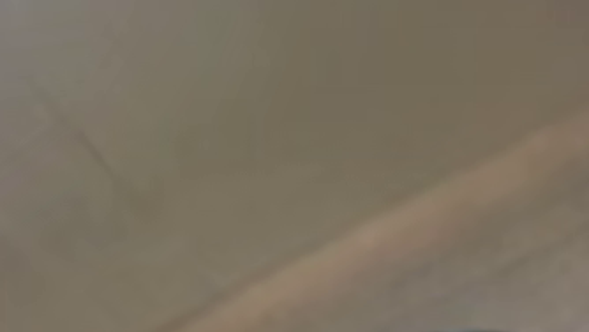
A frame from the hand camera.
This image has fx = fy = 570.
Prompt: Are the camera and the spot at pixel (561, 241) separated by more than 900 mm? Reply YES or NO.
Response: NO

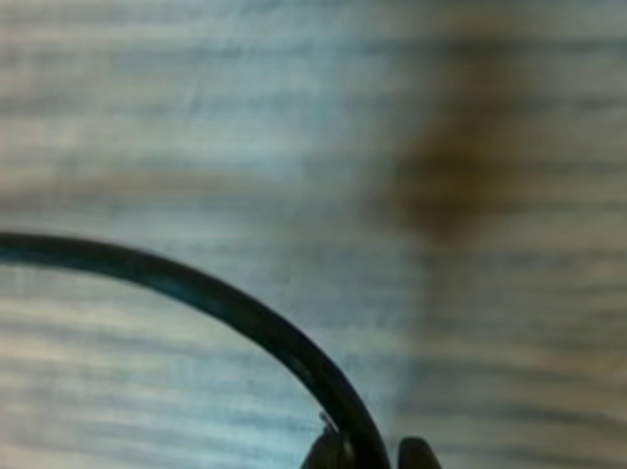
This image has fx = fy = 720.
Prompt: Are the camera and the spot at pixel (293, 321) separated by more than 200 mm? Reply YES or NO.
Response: NO

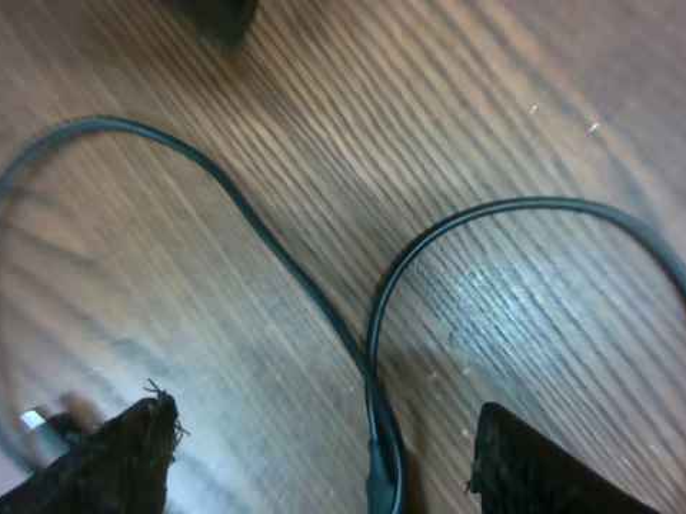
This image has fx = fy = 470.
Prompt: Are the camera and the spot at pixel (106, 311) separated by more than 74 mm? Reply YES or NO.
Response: YES

